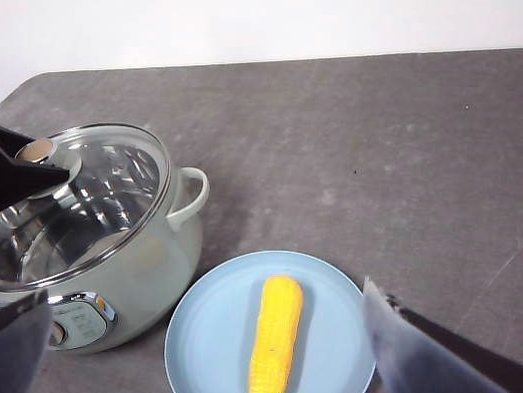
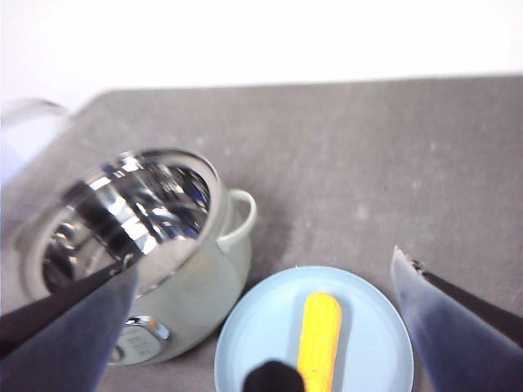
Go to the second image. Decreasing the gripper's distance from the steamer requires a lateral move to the left.
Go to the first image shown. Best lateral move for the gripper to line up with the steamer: left.
